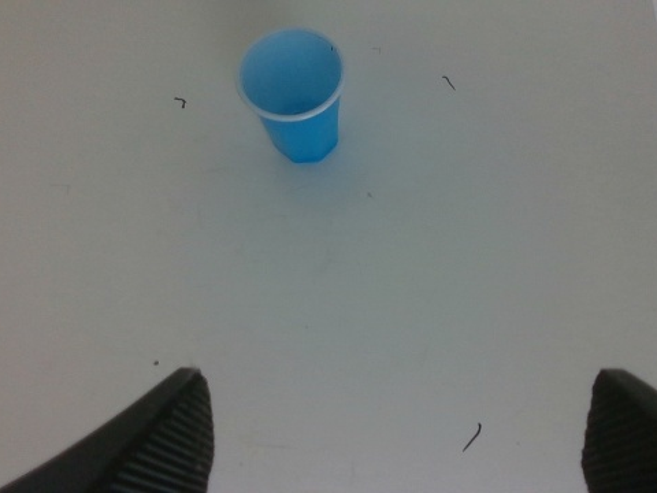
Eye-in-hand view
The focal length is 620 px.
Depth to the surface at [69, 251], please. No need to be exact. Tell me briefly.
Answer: The camera is separated from the surface at [69, 251] by 47 cm.
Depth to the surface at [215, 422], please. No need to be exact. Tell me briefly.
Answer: The camera is separated from the surface at [215, 422] by 42 cm.
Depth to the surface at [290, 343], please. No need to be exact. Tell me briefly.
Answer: The camera is separated from the surface at [290, 343] by 43 cm.
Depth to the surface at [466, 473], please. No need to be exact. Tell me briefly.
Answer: The camera is separated from the surface at [466, 473] by 39 cm.
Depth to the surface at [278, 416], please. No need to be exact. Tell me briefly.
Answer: The camera is separated from the surface at [278, 416] by 41 cm.
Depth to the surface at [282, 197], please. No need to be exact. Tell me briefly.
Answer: The camera is separated from the surface at [282, 197] by 47 cm.
